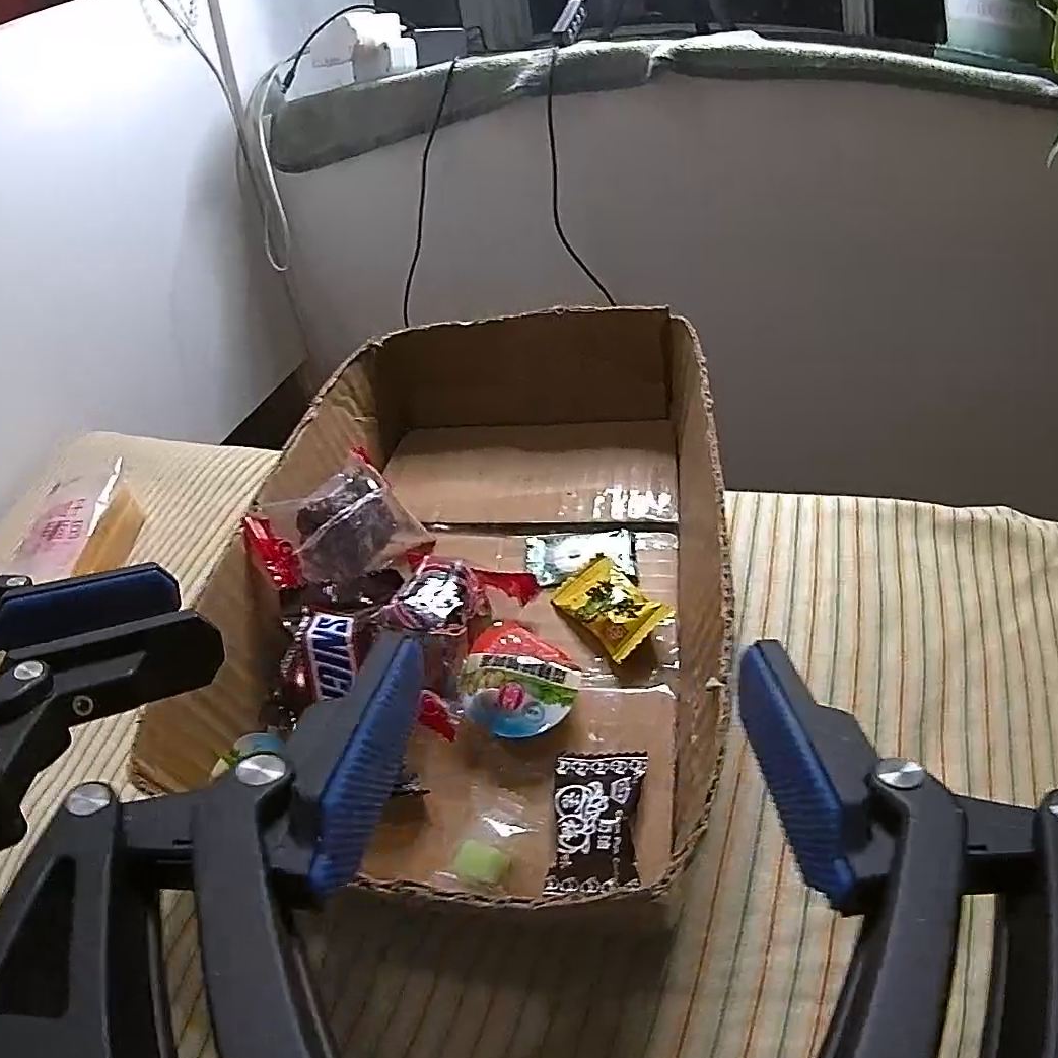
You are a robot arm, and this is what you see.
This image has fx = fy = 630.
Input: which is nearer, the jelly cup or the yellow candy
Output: the jelly cup
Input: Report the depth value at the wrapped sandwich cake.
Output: about 27 centimetres
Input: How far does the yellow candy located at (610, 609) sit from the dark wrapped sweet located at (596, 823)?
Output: about 8 centimetres
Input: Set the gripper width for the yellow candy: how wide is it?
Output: about 3 centimetres
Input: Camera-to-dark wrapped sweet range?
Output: about 16 centimetres
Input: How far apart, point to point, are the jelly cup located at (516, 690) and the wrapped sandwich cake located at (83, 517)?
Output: about 28 centimetres
